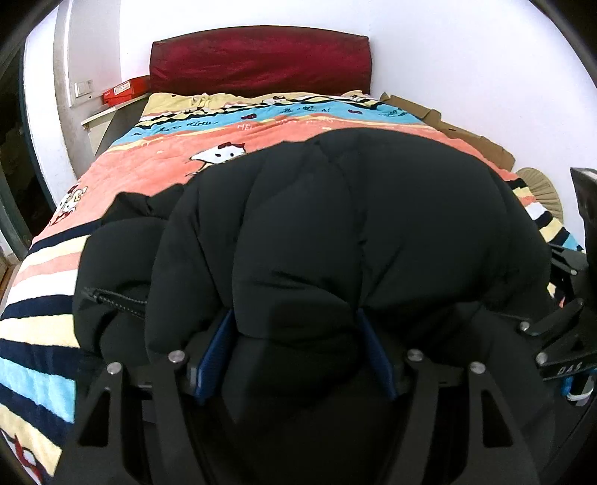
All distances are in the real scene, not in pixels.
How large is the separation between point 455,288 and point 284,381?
3.51 inches

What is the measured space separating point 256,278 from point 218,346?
3.1cm

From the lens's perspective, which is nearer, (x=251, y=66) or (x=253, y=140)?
(x=253, y=140)

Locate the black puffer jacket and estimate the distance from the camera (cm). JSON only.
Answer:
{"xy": [336, 224], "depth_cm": 9.5}

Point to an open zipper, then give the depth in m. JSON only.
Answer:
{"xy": [112, 299], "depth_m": 0.111}

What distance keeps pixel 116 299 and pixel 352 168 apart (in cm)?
15.6

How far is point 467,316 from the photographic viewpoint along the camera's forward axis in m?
0.089

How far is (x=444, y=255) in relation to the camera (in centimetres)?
8.9

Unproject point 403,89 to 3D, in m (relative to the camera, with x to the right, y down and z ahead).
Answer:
(0.651, -0.976, 1.009)

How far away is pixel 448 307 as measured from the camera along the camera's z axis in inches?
3.73

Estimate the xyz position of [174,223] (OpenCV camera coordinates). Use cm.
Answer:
(-6.5, -1.5, 11.1)

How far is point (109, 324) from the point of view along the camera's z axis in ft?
0.359

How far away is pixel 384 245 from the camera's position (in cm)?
9.5

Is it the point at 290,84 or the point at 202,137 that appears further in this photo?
the point at 290,84

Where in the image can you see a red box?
(125,90)

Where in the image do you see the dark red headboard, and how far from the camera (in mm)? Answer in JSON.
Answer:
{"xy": [261, 56], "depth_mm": 993}

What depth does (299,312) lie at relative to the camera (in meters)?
0.088

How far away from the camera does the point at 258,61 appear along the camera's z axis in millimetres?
1009

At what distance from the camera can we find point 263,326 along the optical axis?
3.41 inches

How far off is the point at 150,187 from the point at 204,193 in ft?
1.082

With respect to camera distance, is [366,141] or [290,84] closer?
[366,141]
